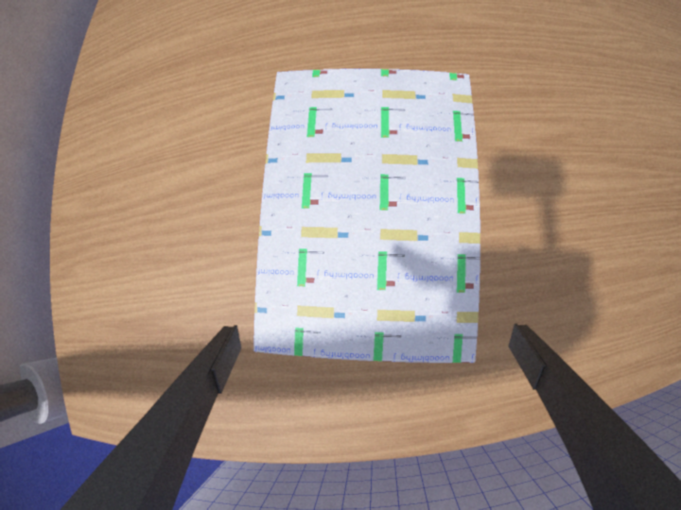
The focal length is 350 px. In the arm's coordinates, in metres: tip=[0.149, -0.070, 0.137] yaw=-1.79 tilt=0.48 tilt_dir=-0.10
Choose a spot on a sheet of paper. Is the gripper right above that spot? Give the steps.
Sheet of paper: at (370, 218)
Where the gripper would land: (376, 309)
Offset right in the image ≈ -0.006 m
Offset up in the image ≈ 0.083 m
Image right, in the arm's axes = (cos(yaw), sin(yaw)) = (cos(-1.79), sin(-1.79)) = (-0.217, -0.976)
Image up, in the arm's axes = (-sin(yaw), cos(yaw)) = (0.976, -0.217)
Move = offset right × image right + offset up × image up = -0.006 × (-0.217, -0.976) + 0.083 × (0.976, -0.217) = (0.082, -0.012) m
Target = tip + move = (0.149, -0.070) + (0.082, -0.012) = (0.231, -0.082) m
Length of the move = √(0.082² + (-0.012)²) = 0.083 m
Lined up (within 0.02 m)? 0.083 ≥ 0.02, so no
